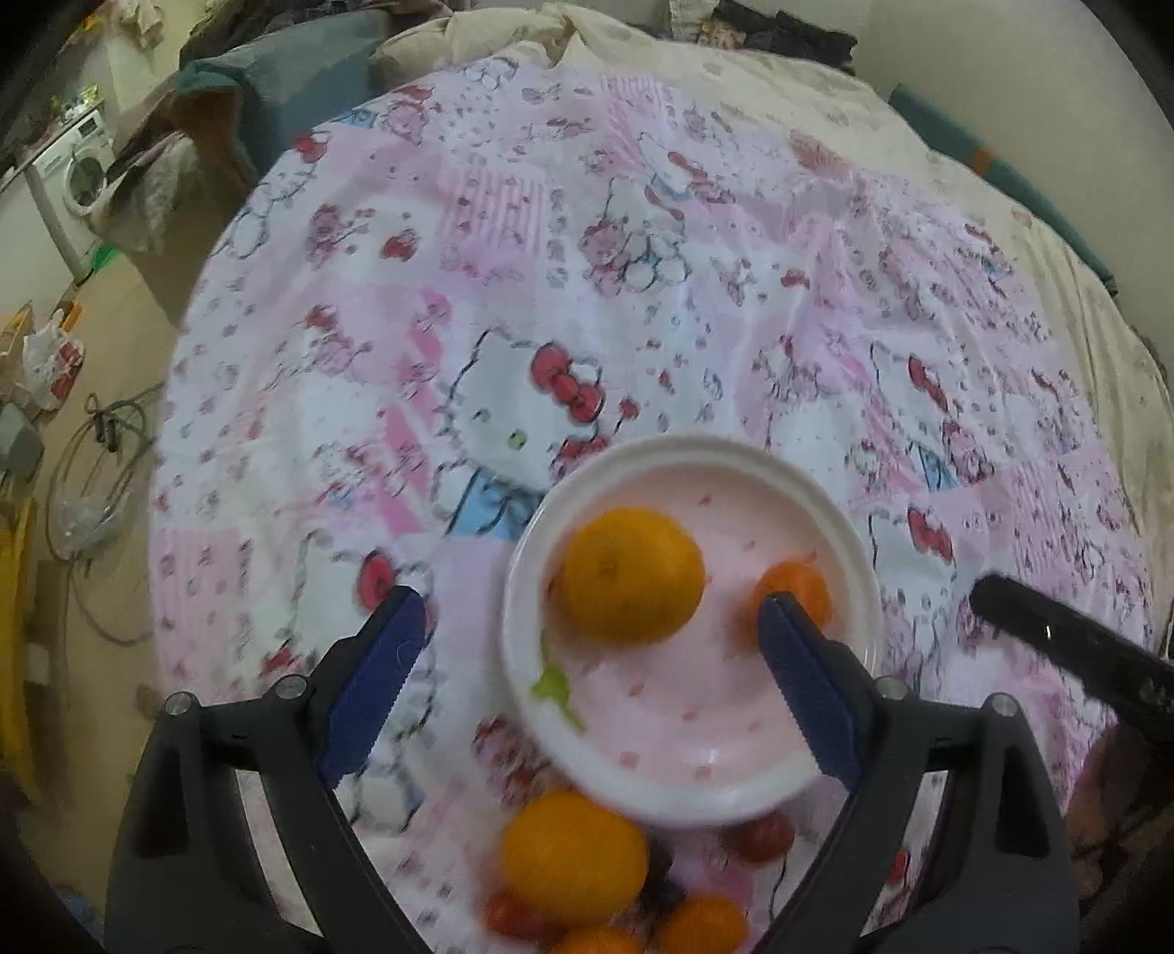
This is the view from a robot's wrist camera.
Which of the two, the pink plate or the pink cartoon-cat bedsheet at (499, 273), is further from the camera?
pink cartoon-cat bedsheet
will need to grip the large orange at (633, 571), how wide is it
Answer in centimeters.
6.1
Please estimate how far the pink cartoon-cat bedsheet at (499, 273) lies from the large orange at (633, 571). Answer in centimeters.
23.0
